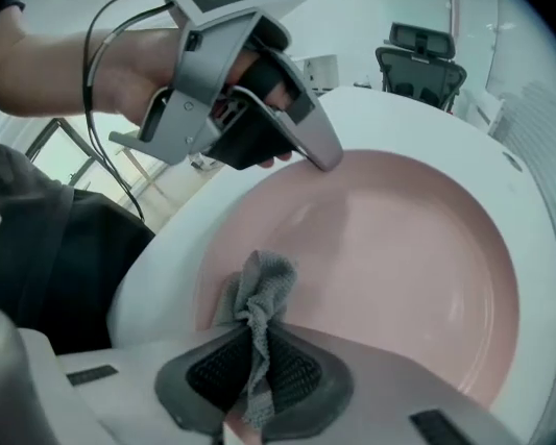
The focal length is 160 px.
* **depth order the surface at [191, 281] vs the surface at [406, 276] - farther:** surface at [191, 281]
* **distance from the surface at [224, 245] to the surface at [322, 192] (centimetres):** 10.6
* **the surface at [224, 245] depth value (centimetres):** 13.1
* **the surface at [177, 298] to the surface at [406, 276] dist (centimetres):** 21.2
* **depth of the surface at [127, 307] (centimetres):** 13.2
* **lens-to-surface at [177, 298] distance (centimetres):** 13.0
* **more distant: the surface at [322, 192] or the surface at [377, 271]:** surface at [322, 192]
